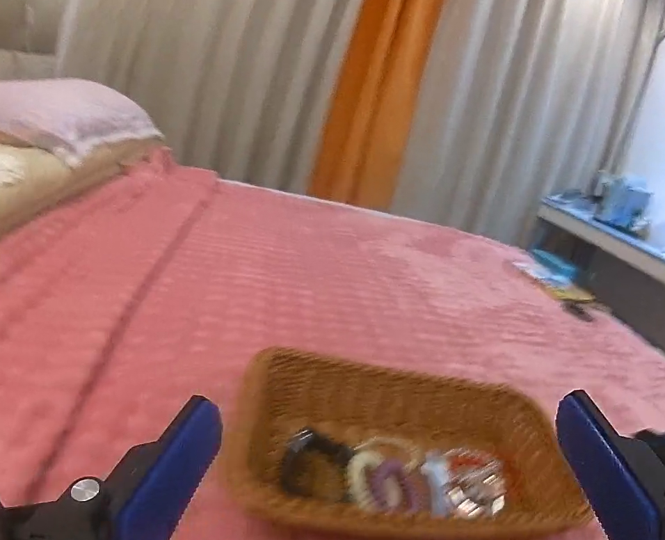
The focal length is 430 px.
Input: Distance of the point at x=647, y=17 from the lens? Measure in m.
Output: around 1.83 m
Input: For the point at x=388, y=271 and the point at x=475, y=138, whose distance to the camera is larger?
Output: the point at x=475, y=138
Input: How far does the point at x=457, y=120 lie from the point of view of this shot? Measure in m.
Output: around 2.03 m
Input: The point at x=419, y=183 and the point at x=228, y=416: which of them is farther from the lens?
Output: the point at x=419, y=183
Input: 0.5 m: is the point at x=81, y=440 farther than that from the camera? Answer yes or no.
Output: no
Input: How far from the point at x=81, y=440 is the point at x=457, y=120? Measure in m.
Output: around 2.13 m
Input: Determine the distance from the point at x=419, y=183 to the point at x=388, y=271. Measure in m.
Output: around 1.34 m
